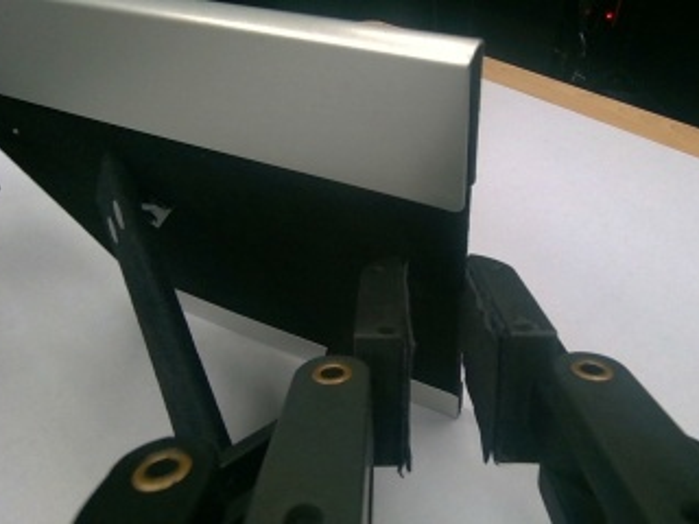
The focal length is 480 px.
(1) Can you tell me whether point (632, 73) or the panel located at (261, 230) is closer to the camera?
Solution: panel located at (261, 230)
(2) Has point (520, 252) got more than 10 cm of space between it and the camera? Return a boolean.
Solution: true
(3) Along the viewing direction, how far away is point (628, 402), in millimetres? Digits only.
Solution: 57
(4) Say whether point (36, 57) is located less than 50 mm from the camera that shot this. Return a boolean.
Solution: false
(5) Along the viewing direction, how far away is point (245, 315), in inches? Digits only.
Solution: 8.1
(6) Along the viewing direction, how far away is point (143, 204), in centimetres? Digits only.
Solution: 15.5
